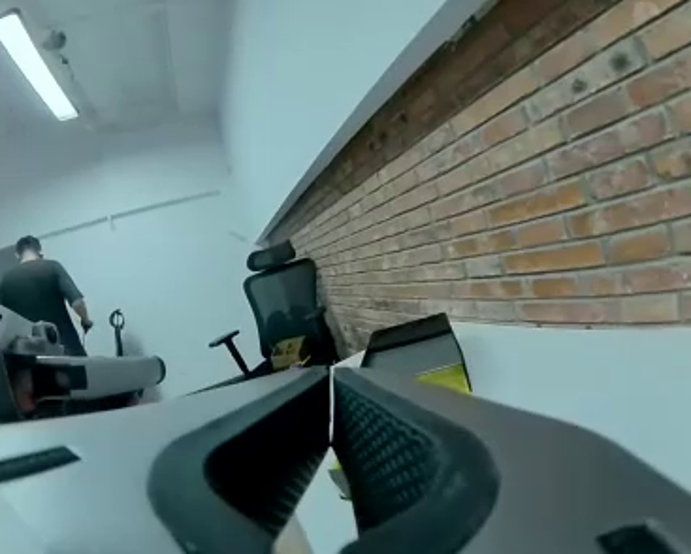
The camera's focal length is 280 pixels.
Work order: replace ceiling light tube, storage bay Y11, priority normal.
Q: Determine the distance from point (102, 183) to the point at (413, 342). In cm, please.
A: 342
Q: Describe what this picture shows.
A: A gripper with dark, textured fingers is seen up close in a room with white walls and a brick section, with an office chair behind it and a person in dark clothes standing at the left.
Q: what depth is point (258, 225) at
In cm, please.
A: 240
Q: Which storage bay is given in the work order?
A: Bay Y11
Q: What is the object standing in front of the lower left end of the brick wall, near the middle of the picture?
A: It is a black office chair with a mesh back and a headrest.
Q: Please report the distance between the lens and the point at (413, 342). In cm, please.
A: 65
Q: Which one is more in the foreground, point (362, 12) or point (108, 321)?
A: point (362, 12)
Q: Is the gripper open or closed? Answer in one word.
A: Closed
